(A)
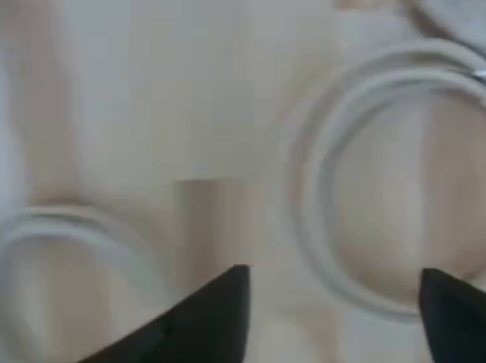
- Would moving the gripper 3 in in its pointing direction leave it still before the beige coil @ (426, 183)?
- Yes
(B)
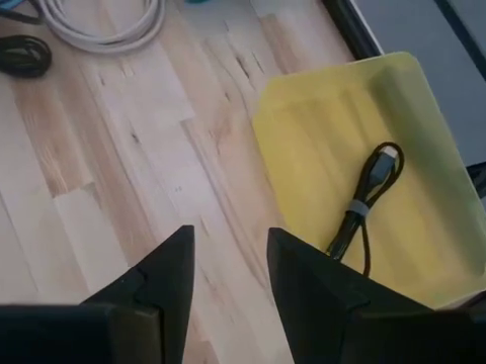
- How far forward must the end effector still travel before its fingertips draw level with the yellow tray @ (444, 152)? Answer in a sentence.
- It's 10.1 in.
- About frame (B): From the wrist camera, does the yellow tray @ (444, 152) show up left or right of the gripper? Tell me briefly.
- Easy: right.
